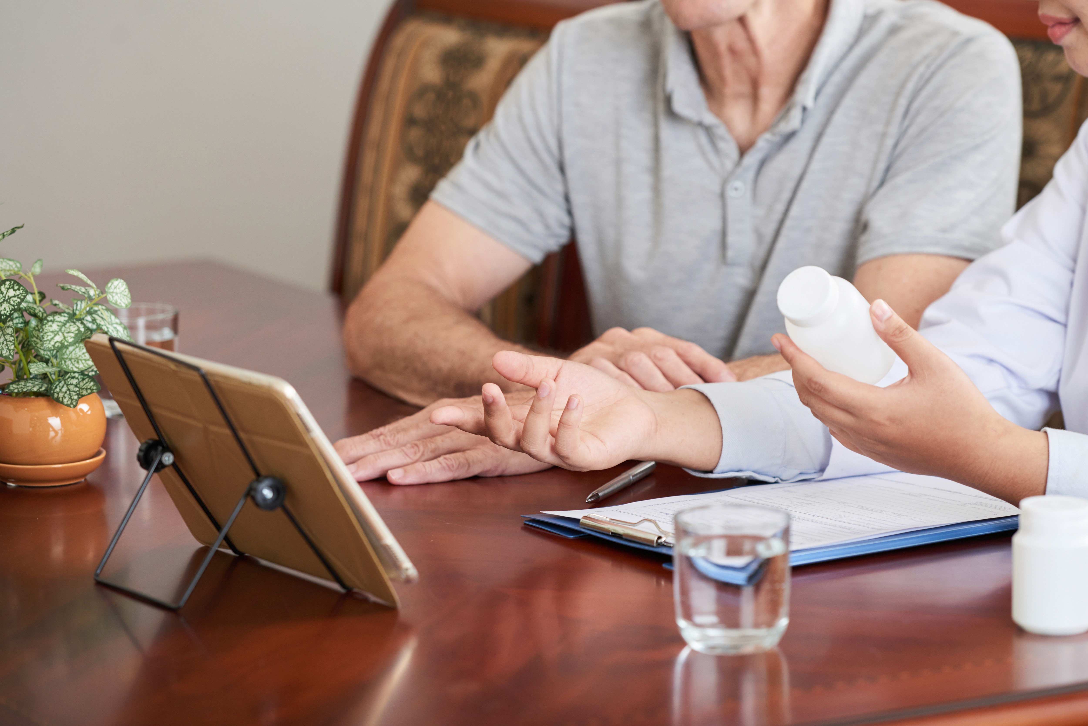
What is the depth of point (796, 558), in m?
1.711
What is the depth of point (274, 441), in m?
1.574
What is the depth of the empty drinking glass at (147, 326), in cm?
218.5
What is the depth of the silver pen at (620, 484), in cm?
190.1
